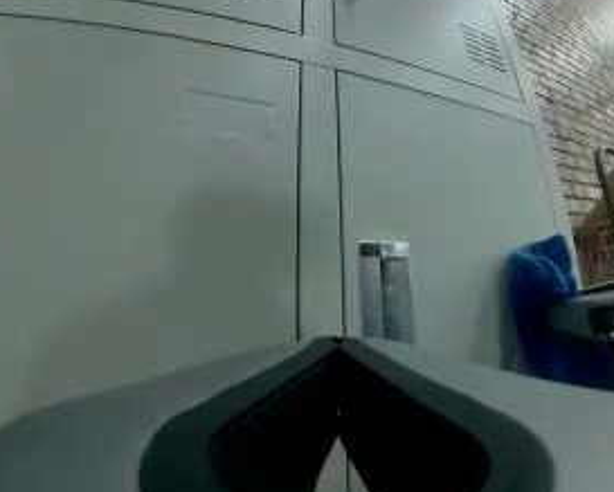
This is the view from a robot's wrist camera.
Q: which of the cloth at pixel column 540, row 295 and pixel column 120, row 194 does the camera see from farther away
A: the cloth at pixel column 540, row 295
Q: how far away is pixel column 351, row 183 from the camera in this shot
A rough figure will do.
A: 10 inches
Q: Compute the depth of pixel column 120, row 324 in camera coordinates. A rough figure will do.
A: 7 inches
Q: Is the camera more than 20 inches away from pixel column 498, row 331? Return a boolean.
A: false
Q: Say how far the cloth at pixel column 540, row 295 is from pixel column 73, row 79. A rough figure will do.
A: 16 inches
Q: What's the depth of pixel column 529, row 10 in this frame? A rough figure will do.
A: 55 inches
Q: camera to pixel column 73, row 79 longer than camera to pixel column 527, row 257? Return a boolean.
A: false
